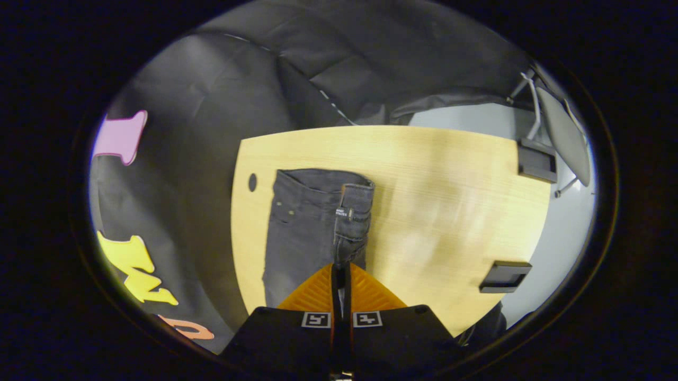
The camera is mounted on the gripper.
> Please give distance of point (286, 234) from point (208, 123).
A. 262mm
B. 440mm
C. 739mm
B.
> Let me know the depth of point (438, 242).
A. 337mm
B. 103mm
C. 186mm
C.
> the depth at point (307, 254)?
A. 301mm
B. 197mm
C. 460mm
A.
